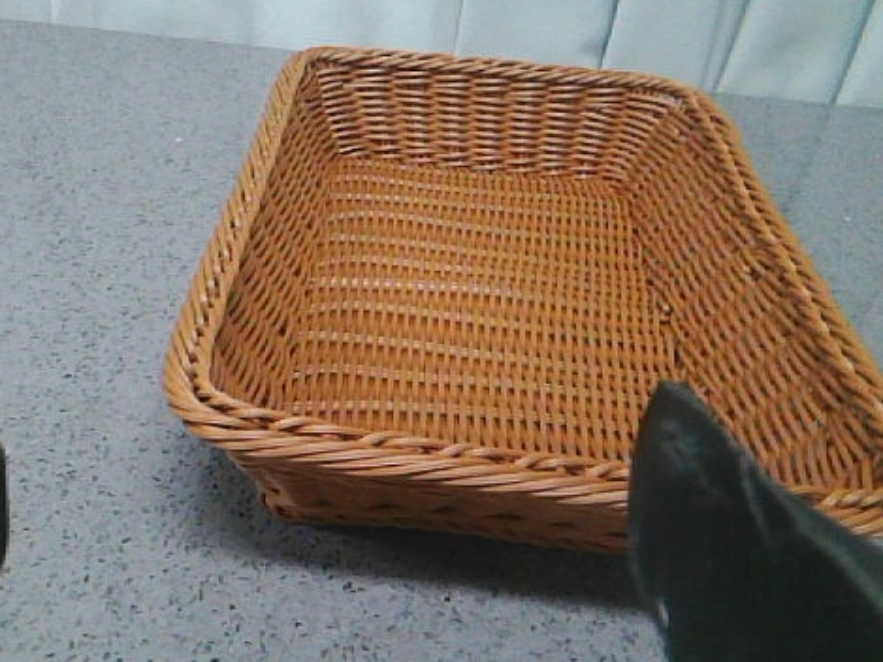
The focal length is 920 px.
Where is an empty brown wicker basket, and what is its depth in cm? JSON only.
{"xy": [307, 435], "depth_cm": 27.1}
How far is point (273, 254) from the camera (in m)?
0.40
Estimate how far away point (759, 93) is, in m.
0.73
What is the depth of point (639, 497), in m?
0.10
